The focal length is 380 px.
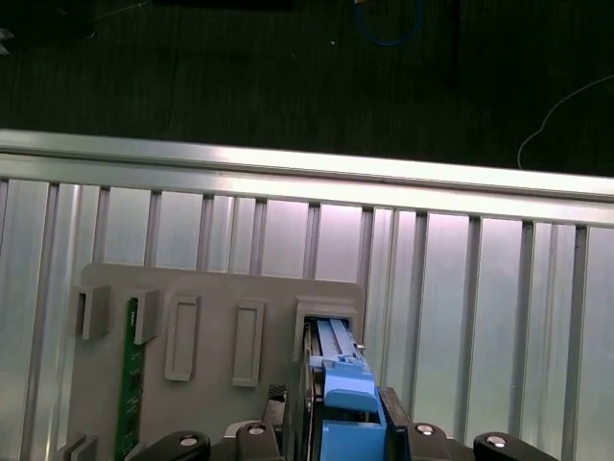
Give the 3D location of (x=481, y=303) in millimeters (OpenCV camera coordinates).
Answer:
(128, 51, 279)

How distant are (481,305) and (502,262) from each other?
0.036 m

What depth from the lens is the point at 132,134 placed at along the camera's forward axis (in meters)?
1.081

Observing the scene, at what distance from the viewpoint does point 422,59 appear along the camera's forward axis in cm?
110.9

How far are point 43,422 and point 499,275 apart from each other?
35.5cm

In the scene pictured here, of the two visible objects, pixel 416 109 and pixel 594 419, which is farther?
pixel 416 109

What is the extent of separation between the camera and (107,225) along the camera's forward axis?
0.282 metres

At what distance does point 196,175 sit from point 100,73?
104.2 cm

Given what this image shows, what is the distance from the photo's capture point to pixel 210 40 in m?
1.101

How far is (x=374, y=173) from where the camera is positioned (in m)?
0.279

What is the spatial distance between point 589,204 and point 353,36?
1.008m

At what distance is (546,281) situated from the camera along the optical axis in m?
0.279

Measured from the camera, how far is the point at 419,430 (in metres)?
0.107

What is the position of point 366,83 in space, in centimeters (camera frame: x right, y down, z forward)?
(17.4, -44.4, 110.5)

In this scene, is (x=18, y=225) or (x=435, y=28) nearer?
(x=18, y=225)

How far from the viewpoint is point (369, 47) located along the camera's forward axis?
3.645ft

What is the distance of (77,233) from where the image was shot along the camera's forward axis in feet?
0.926

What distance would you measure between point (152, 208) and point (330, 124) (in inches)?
34.60

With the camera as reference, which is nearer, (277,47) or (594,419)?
(594,419)

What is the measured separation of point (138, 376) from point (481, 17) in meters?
1.296

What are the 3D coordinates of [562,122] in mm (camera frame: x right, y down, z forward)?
(750, -331, 1103)
